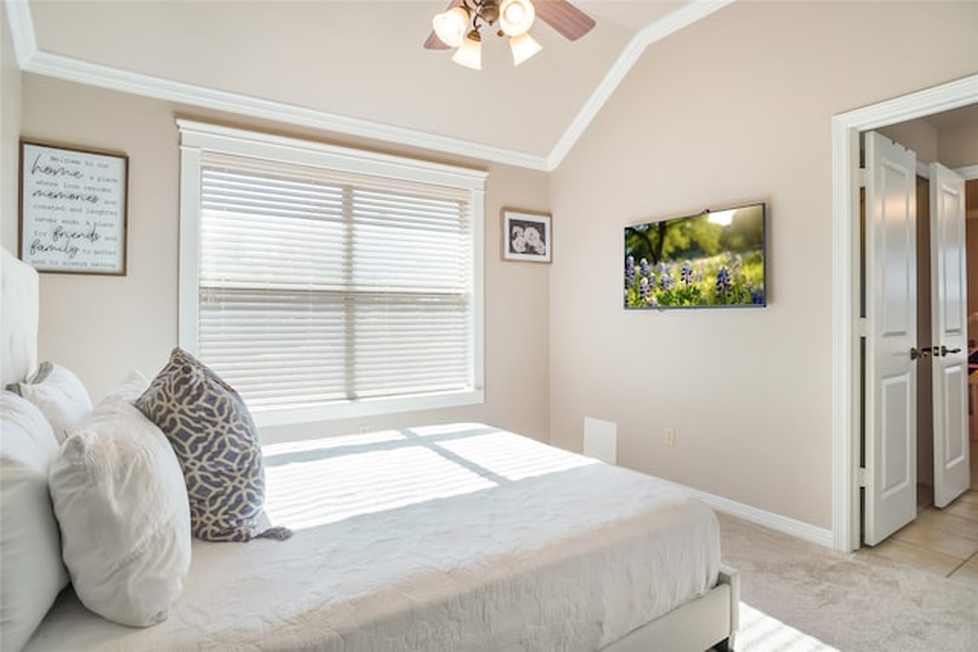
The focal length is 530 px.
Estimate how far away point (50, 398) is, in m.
1.587
